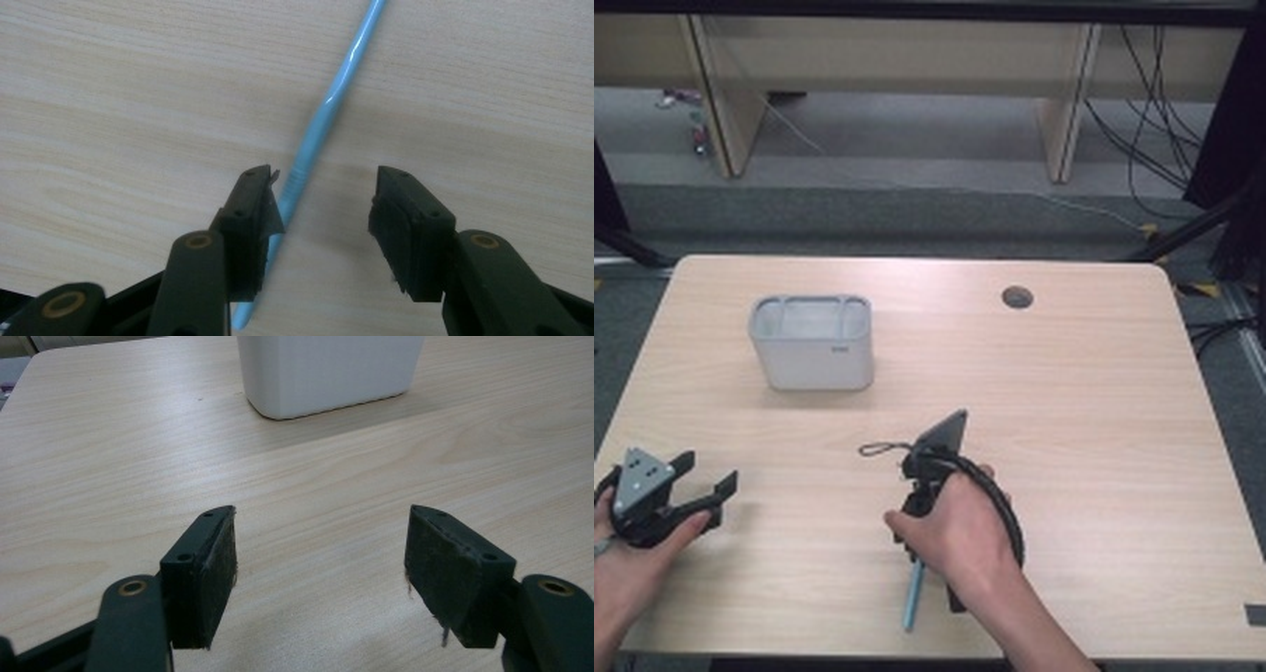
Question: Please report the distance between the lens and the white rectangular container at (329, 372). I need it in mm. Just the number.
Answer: 218

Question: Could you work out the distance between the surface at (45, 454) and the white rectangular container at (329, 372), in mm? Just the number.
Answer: 201

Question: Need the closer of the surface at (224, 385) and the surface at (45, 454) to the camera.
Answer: surface at (45, 454)

